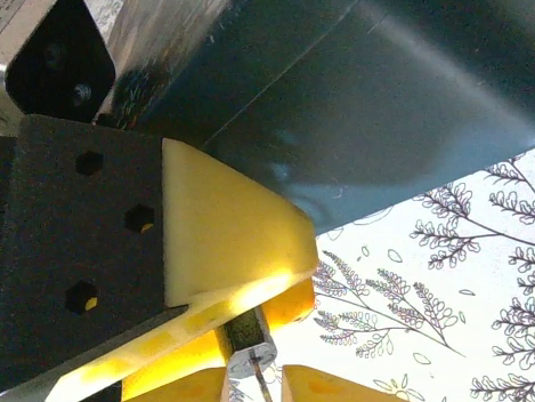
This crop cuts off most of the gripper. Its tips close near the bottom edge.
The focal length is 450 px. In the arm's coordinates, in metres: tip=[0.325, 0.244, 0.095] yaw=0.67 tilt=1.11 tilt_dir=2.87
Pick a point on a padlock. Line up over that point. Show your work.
Padlock: pixel (249, 340)
Going straight down, the gripper lands at: (446, 385)
Error right in the image ≈ -0.001 m
Error up in the image ≈ 0.010 m
Image right, in the arm's axes = (cos(yaw), sin(yaw)) = (cos(0.67), sin(0.67)) = (0.784, 0.621)
Image up, in the arm's axes = (-sin(yaw), cos(yaw)) = (-0.621, 0.784)
Move = error right * image right + error up * image up = -0.001 * (0.784, 0.621) + 0.010 * (-0.621, 0.784) = (-0.007, 0.007) m
Goal = tip + move = (0.325, 0.244) + (-0.007, 0.007) = (0.318, 0.251) m
Distance to move = sqrt((-0.007)^2 + 0.007^2) = 0.010 m
Already lined up (within 0.02 m)? 0.010 < 0.02, so yes
